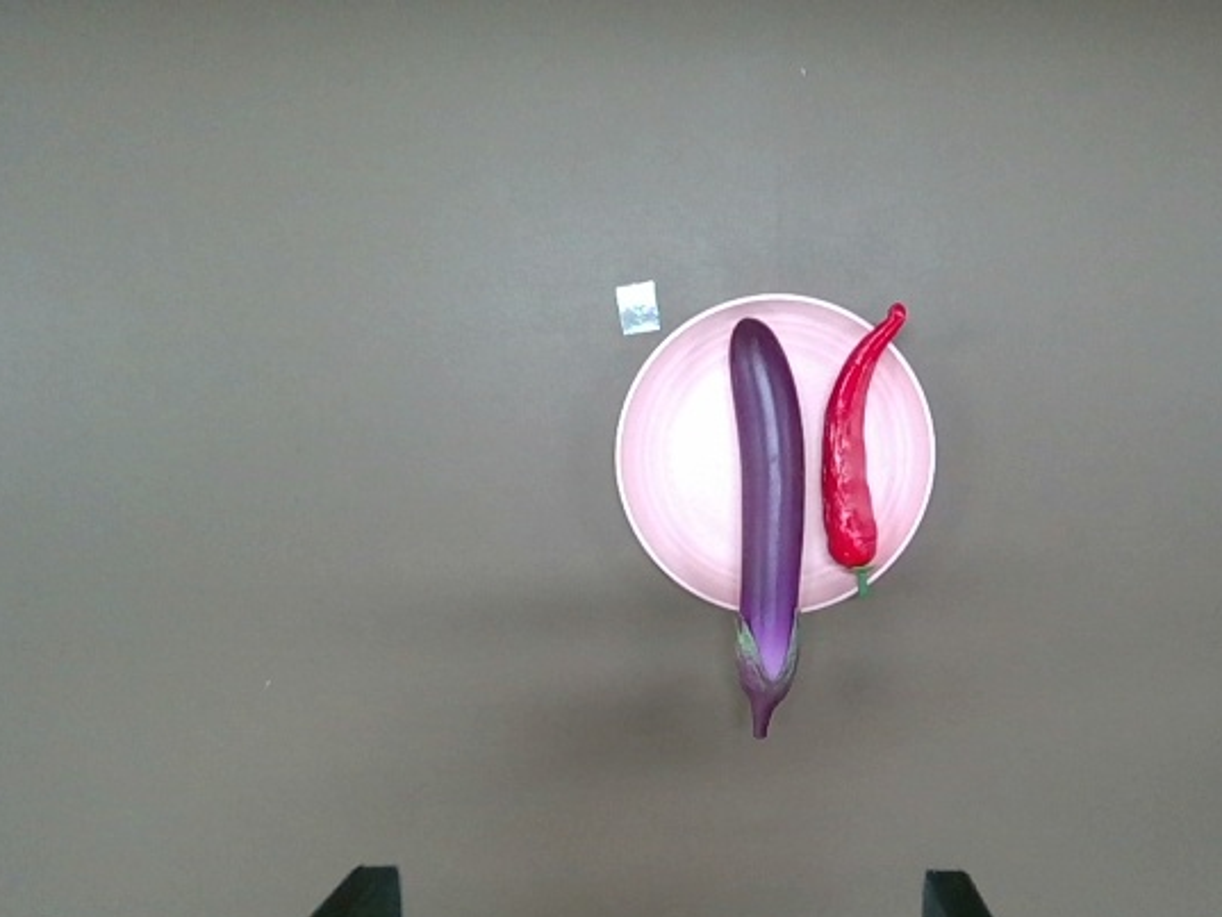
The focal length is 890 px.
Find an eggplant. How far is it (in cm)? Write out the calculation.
Location: (763, 385)
Edge pixels: (764, 323), (775, 708)
Apparent span = sqrt((775 - 764)**2 + (708 - 323)**2) = 385 px
Physical span ~ 23.0 cm
Depth = focal length * physical span / apparent span = 890 * 23.0 / 385 = 53.2 cm
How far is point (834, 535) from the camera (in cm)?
54.8
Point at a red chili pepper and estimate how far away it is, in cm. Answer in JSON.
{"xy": [847, 513], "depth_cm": 54.2}
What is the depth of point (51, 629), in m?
0.579
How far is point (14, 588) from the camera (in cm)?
57.4
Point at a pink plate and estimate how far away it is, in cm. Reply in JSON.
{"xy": [676, 453], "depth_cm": 56.0}
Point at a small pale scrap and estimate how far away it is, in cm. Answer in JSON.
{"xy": [636, 296], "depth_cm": 55.2}
